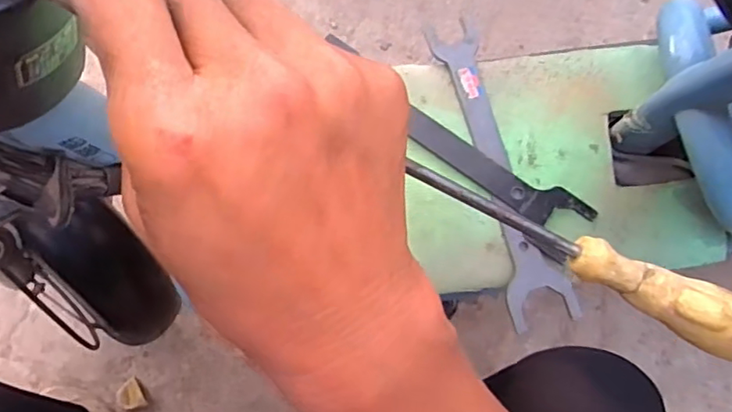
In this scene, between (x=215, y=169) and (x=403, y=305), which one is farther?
(x=403, y=305)

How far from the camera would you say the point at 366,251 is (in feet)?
0.600

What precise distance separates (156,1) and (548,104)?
21.48 inches

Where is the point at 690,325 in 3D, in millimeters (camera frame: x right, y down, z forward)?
(131, 48, 242)

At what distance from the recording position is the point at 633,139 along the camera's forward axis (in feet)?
1.897

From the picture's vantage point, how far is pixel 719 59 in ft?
1.536

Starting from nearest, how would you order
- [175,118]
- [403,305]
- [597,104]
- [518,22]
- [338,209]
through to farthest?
[175,118] → [338,209] → [403,305] → [597,104] → [518,22]

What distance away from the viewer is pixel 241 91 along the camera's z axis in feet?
0.492

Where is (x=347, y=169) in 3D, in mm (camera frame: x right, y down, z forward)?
(-5, -11, 171)

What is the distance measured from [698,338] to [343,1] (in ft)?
3.187

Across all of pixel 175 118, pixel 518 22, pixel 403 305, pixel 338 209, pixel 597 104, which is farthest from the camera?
pixel 518 22

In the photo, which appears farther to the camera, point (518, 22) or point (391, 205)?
point (518, 22)

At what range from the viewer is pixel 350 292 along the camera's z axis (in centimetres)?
18.1

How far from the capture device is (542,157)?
626 millimetres

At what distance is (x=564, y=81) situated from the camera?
2.090 ft

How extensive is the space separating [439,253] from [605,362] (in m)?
0.226

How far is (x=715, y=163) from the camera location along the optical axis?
1.639ft

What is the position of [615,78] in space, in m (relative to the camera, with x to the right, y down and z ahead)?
(0.263, -0.135, 0.624)

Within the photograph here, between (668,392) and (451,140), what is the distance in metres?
0.553

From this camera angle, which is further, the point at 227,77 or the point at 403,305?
the point at 403,305

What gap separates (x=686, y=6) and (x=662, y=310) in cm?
40.1

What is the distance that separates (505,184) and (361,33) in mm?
558

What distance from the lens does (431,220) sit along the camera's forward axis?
0.617 m
